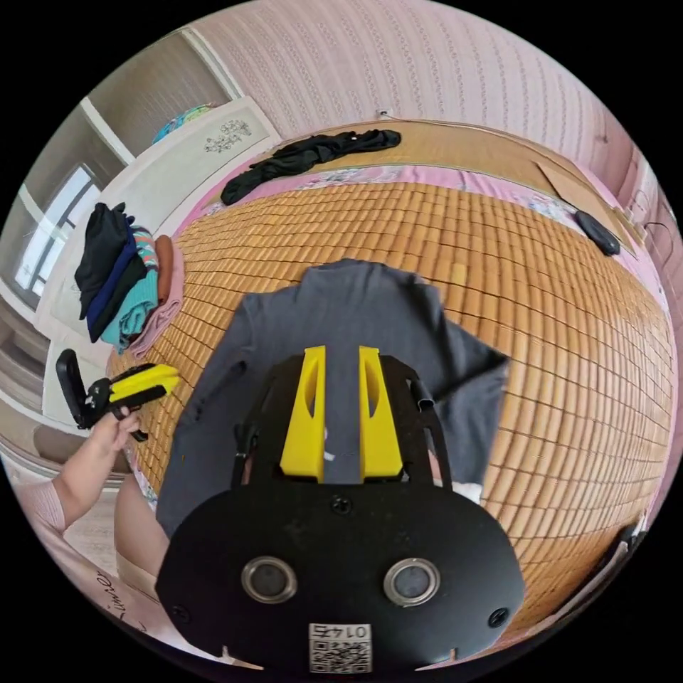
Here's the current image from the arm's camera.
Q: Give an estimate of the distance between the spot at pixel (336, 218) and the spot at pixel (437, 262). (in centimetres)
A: 22.8 centimetres
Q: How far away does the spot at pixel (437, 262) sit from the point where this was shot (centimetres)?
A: 25.3 centimetres
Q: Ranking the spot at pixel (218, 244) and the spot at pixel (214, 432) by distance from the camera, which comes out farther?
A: the spot at pixel (218, 244)
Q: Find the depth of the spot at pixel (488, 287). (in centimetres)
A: 21.8 centimetres
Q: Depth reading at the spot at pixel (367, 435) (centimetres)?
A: 6.7 centimetres
